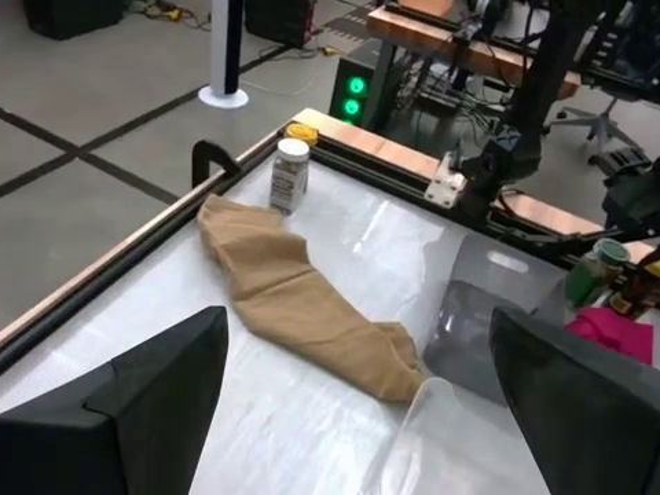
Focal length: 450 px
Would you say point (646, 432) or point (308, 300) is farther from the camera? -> point (308, 300)
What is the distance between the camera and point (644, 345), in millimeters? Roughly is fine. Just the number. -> 569
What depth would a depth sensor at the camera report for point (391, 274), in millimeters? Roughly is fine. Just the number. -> 650
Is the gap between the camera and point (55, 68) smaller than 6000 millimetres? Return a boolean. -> true
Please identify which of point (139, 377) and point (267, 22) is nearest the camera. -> point (139, 377)
